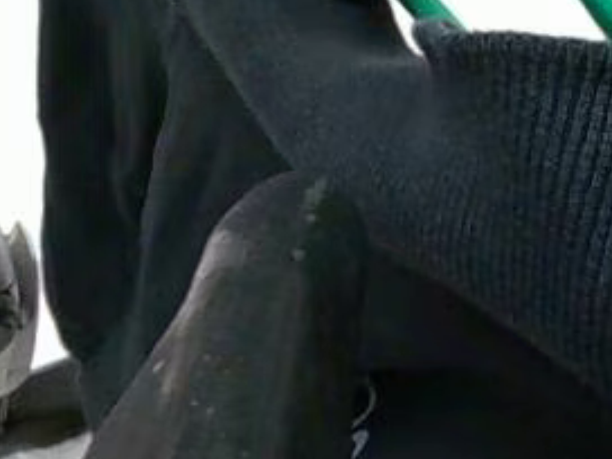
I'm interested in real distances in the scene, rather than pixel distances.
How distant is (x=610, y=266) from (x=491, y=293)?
0.01m

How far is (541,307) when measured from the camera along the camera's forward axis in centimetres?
9.1

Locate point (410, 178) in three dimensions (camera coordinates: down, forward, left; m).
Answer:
(-0.006, 0.103, -0.012)

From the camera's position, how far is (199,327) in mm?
68

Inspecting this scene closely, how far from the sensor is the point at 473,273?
96mm

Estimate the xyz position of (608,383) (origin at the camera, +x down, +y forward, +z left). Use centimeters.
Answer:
(1.6, 8.8, -3.0)

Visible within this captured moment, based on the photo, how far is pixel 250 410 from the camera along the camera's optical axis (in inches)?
2.38

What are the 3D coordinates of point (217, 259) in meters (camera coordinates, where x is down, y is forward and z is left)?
(0.003, 0.076, 0.007)

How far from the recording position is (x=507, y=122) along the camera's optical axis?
0.09 metres

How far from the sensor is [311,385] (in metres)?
0.07

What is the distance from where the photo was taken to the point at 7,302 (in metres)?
0.50

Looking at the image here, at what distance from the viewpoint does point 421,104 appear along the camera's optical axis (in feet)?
0.34

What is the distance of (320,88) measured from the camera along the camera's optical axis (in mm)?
126
